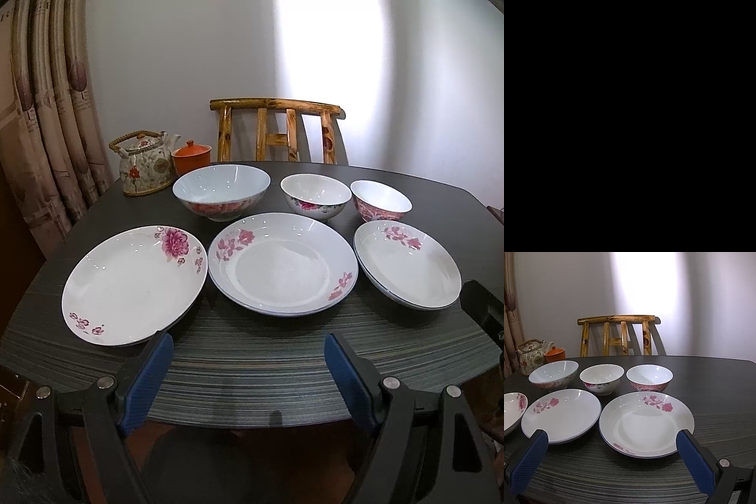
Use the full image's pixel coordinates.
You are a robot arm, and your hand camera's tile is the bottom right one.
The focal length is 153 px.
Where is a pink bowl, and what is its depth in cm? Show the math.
Position in the image: (649, 376)
Edges: (626, 377), (672, 379)
Size in pixels = sqrt((672 - 626)^2 + (379 - 377)^2) = 46 px
Actual size: about 10.8 cm
Distance from the camera = focal length * actual size / size in pixels = 153 * 10.8 / 46 = 35.9 cm
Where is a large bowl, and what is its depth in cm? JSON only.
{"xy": [553, 374], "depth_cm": 45.2}
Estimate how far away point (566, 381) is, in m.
0.376
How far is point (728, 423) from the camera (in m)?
0.241
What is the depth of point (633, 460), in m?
0.214
